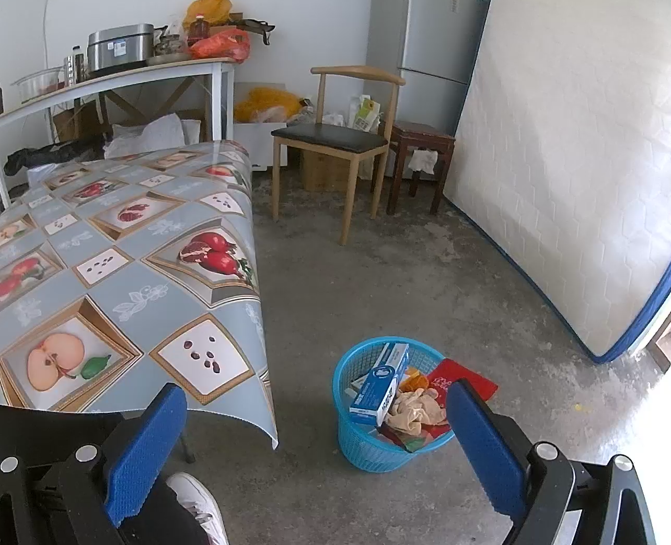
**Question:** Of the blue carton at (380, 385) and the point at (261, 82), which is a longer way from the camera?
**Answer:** That's the point at (261, 82).

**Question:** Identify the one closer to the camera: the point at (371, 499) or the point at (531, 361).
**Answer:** Pretty sure it's the point at (371, 499).

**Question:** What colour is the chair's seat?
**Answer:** The chair's seat is black.

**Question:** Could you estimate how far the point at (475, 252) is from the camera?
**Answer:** Approximately 1.427 meters.

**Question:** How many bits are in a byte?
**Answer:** Eight bits

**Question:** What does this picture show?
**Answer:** A room with a bare grey floor, a table with a patterned cover, a chair, a stool, and a full waste basket near two blue gripper fingers.

